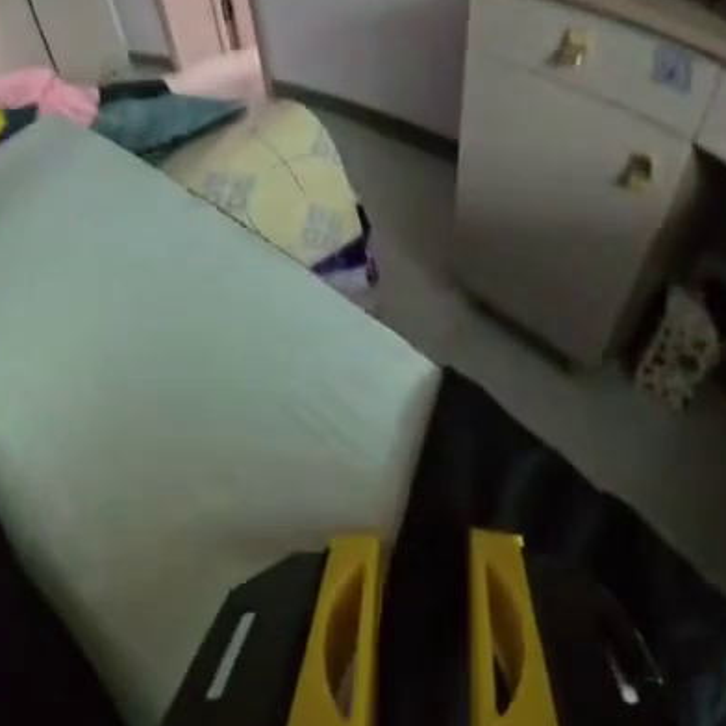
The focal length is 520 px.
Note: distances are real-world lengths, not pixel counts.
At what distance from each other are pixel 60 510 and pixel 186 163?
0.819m

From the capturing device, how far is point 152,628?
158mm

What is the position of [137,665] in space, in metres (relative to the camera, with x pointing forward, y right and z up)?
(0.150, -0.082, -0.097)

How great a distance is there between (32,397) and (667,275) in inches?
49.98

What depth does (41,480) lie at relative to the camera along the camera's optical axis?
8.11 inches

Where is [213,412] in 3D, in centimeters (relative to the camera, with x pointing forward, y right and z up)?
(21.4, -6.2, -1.8)

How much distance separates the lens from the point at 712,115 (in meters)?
0.677

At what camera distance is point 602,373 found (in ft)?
4.214

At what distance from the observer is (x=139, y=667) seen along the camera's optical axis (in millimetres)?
150

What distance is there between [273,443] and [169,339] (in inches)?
3.33

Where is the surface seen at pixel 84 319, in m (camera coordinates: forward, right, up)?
(0.267, -0.148, 0.031)

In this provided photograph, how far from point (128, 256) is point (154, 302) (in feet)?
0.175

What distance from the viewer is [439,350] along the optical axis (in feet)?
4.495

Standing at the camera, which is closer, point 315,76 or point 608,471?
point 608,471

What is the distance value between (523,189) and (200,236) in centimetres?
92.5

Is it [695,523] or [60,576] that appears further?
[695,523]

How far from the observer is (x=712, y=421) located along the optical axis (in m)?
1.166

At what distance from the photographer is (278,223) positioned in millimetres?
894

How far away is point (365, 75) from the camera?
75.54 inches

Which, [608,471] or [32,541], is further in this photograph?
[608,471]

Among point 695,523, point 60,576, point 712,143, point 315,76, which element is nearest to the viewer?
point 60,576

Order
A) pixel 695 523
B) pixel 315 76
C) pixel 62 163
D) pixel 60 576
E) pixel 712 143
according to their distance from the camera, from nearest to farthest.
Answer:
pixel 60 576, pixel 62 163, pixel 712 143, pixel 695 523, pixel 315 76

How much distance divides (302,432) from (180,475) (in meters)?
0.051
